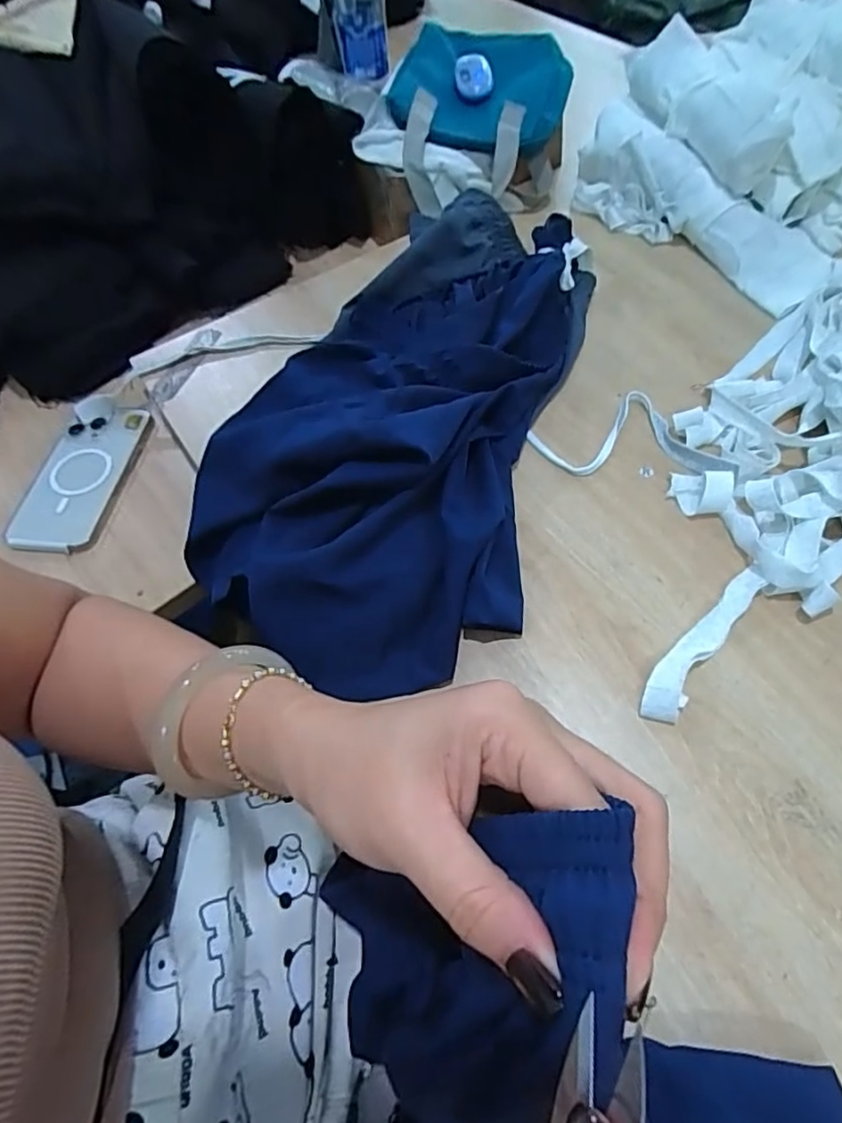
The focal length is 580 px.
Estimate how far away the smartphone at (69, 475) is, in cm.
54.3
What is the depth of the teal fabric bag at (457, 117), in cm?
67.1
